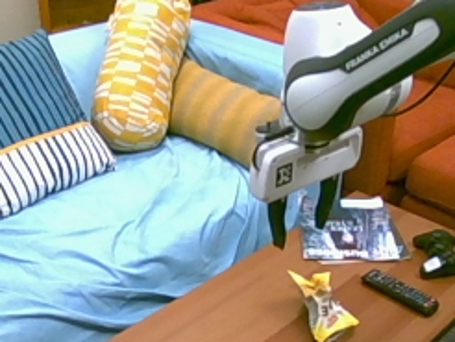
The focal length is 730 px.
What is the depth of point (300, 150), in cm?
101.0
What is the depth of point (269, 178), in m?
0.99
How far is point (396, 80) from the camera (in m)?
0.78
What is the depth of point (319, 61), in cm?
82.8
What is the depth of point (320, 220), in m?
1.14
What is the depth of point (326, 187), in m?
1.10
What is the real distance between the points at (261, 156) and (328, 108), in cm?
17.1
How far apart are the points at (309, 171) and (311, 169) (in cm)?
0.4
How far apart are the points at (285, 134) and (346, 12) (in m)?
0.17
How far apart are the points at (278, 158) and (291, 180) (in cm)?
5.1
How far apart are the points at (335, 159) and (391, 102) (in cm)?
18.4
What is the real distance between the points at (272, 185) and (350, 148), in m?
0.16
